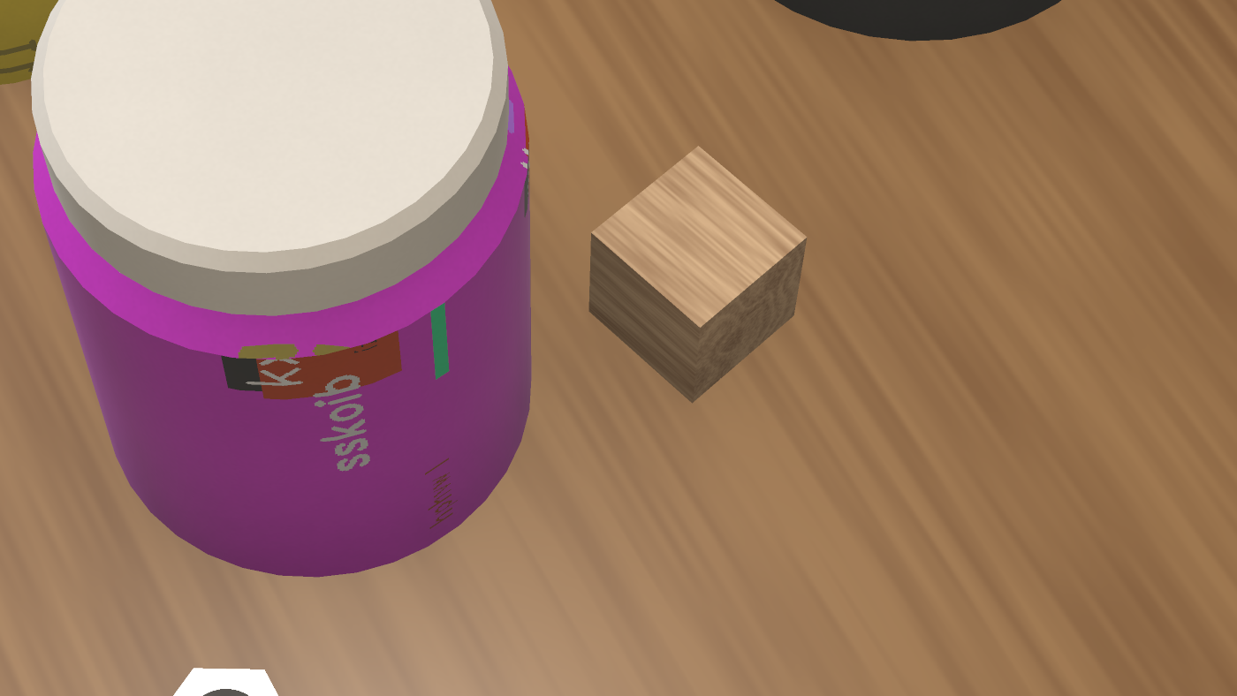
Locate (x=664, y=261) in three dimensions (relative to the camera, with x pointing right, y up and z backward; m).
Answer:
(0.008, 0.014, -0.419)

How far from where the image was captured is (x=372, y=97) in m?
0.347

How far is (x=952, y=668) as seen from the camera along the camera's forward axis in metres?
0.412

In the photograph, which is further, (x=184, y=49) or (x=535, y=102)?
(x=535, y=102)

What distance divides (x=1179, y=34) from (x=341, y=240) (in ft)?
0.676

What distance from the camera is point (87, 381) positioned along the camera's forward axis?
1.425 feet

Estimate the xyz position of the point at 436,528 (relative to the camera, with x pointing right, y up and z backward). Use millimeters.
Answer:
(-29, -29, -410)

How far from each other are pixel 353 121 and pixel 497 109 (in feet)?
0.065

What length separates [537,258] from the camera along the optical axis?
44.9cm

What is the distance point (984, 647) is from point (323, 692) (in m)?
0.107

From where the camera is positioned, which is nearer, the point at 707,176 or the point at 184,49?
the point at 184,49

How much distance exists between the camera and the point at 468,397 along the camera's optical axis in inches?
15.10

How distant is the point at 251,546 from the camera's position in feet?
1.321

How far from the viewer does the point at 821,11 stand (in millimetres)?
474

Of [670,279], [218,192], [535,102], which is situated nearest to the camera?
[218,192]

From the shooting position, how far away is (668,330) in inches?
16.67

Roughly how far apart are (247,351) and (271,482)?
38mm
